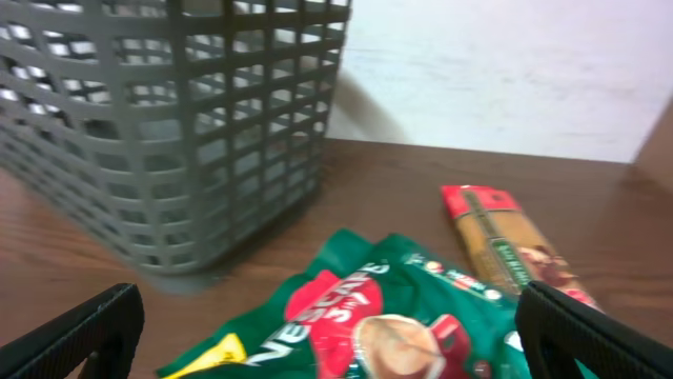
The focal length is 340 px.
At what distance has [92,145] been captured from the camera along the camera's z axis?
0.20 meters

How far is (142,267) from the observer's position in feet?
0.97

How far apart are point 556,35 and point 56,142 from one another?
0.64 meters

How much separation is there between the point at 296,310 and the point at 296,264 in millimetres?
86

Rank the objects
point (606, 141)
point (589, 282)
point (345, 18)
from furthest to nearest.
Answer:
point (606, 141)
point (589, 282)
point (345, 18)

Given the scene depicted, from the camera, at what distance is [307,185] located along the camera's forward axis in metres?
0.38

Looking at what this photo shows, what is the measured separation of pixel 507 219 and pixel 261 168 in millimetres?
284

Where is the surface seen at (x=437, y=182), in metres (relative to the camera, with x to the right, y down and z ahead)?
(0.158, -0.008, 0.517)

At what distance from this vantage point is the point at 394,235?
0.959 ft

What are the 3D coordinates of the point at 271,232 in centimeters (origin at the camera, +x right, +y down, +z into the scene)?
(-7.0, 5.0, 38.7)

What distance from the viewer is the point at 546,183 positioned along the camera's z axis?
540 mm

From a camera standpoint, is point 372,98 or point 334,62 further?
point 372,98

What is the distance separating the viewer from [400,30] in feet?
1.71

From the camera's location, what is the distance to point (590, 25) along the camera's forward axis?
1.662 feet

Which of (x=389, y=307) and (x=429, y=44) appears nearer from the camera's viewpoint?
(x=389, y=307)

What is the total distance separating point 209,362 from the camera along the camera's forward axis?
221 mm

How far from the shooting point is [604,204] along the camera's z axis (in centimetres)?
49.8

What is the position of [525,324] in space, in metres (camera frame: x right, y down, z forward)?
(0.051, 0.036, 0.090)

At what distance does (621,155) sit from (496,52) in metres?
0.33

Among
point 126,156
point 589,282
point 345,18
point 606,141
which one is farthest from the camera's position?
point 606,141

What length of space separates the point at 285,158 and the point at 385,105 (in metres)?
0.33

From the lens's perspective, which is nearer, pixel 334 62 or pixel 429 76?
pixel 334 62

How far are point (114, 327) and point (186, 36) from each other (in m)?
0.15
